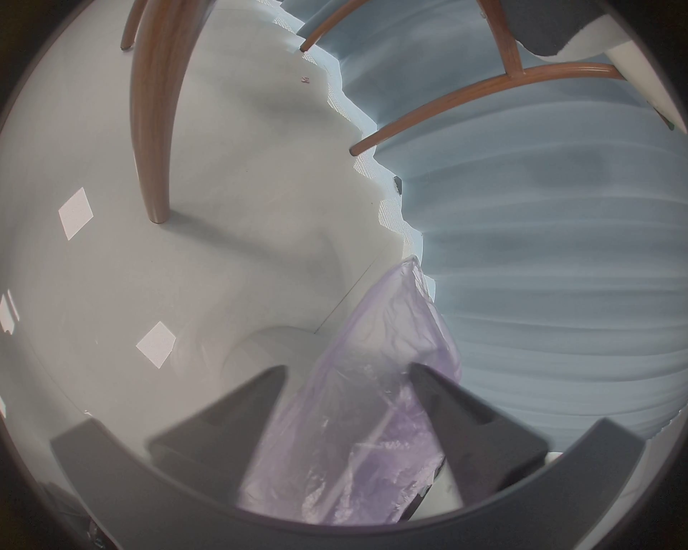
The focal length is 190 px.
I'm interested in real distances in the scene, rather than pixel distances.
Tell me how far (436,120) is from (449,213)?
25.3 cm

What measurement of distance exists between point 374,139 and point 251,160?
27.3 centimetres

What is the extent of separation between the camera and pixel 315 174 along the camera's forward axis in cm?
37.6

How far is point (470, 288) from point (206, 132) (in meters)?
0.827

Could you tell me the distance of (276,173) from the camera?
321 millimetres

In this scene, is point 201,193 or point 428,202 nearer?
point 201,193

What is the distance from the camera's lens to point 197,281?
23.3 centimetres

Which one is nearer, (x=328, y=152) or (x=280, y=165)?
(x=280, y=165)

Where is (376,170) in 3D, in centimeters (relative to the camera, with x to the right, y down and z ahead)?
(9.8, -32.3, 52.1)

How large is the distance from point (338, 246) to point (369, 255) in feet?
0.343

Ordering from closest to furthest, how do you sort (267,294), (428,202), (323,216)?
(267,294) → (323,216) → (428,202)

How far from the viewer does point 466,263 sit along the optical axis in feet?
1.800

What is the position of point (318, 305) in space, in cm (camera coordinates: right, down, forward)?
(-5.3, 5.8, 36.6)

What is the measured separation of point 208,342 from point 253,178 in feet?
0.949

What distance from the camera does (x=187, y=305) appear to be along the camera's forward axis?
0.221 m

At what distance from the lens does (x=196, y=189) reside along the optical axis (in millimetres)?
230

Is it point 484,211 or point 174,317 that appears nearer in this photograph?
point 174,317

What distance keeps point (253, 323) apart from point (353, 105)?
66.2 cm

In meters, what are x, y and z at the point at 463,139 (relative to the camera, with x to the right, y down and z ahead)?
(0.276, -0.316, 0.323)

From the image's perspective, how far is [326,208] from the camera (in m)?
0.391

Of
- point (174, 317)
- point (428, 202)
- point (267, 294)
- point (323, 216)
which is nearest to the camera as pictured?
point (174, 317)

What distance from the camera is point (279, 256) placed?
0.321 m

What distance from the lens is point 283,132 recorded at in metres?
0.331
